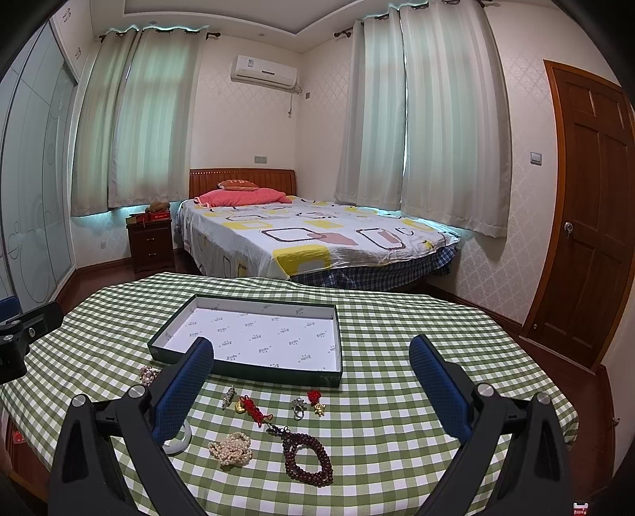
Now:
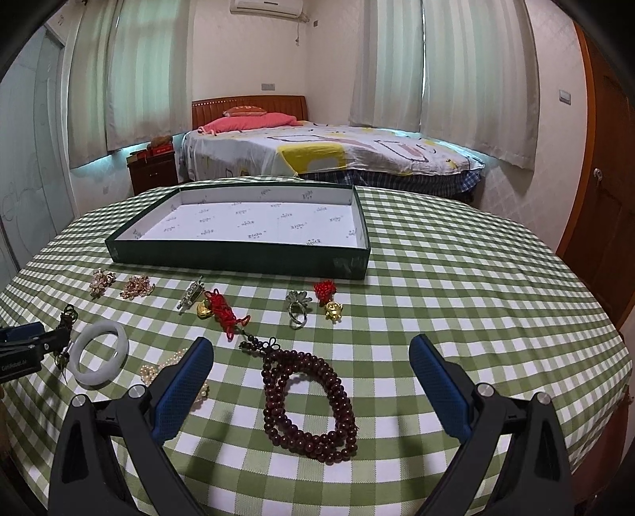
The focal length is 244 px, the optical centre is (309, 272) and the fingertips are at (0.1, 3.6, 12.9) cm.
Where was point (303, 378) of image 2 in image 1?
[304, 447]
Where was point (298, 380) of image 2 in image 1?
[301, 448]
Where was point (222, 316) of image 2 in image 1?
[253, 413]
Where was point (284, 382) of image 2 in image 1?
[294, 449]
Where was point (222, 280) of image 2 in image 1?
[247, 386]
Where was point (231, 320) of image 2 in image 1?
[259, 416]
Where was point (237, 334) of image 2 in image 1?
[263, 423]
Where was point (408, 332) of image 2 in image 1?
[364, 421]
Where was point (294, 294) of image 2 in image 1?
[296, 401]
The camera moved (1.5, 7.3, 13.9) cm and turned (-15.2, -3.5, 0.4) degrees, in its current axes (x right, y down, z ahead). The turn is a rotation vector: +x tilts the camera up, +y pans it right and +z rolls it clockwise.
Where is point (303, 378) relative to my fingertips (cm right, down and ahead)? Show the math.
In image 1: (304, 447)
Lens distortion: too large to triangulate
Depth ≈ 14.9 cm
Right of the camera ≈ -0.4 cm
Down from the camera ≈ 6.9 cm
From the fingertips = (right, down, depth) - fingertips = (-0.4, 6.9, 14.9) - (0.1, 3.6, 12.9) = (-0.5, 3.3, 2.0) cm
Between the fingers? no
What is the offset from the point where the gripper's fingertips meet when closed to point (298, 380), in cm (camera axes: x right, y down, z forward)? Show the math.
In image 1: (301, 448)
Lens distortion: too large to triangulate
Depth ≈ 14.8 cm
Right of the camera ≈ -0.8 cm
Down from the camera ≈ 7.0 cm
From the fingertips = (right, down, depth) - fingertips = (-0.8, 7.0, 14.8) - (0.1, 3.6, 12.9) = (-0.9, 3.4, 1.9) cm
Between the fingers? no
